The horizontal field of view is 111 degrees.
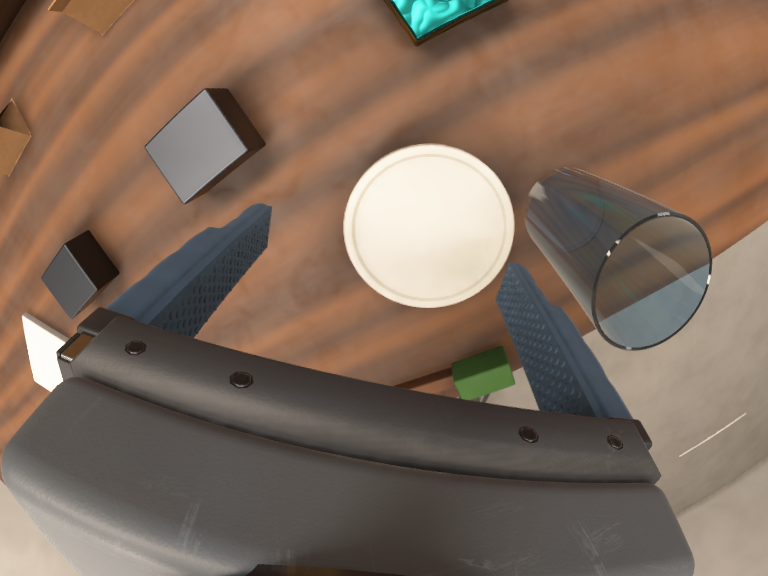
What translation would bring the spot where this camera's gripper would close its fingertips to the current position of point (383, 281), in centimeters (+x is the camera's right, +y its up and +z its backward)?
(-0.2, -1.4, -4.4)

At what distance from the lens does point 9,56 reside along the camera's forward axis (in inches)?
7.87

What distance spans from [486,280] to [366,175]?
99 millimetres

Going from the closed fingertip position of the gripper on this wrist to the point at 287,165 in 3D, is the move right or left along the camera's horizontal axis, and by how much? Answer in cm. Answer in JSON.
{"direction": "left", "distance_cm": 6.7}

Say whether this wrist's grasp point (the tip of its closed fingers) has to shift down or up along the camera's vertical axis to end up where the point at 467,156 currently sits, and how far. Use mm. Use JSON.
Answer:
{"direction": "up", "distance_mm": 56}

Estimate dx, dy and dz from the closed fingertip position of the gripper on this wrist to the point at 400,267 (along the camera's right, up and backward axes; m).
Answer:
(0.008, -0.005, -0.040)

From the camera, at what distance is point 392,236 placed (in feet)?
0.781

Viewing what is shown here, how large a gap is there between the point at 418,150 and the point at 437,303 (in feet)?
0.322

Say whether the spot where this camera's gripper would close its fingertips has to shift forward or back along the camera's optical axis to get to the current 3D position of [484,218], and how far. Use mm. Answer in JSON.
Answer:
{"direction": "forward", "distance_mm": 23}

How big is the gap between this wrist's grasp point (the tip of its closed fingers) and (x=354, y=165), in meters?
0.079

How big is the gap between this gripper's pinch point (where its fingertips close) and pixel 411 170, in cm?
5.2

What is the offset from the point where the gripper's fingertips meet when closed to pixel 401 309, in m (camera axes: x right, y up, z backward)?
(0.011, -0.034, -0.090)

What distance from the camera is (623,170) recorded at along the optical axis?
0.240 meters

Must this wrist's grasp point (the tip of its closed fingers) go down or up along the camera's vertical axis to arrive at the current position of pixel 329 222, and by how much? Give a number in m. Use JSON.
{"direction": "up", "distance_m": 0.027}

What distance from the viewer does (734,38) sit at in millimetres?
178

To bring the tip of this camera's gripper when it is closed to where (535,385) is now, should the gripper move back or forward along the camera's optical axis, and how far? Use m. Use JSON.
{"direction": "back", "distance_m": 0.064}

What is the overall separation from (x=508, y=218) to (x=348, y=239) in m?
0.098

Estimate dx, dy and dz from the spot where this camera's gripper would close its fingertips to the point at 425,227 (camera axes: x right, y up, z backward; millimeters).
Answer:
(23, 18, -27)

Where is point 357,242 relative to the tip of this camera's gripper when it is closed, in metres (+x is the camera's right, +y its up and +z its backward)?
(-0.018, 0.010, -0.033)

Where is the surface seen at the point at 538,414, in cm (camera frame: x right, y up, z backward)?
(3.4, -2.8, -8.1)
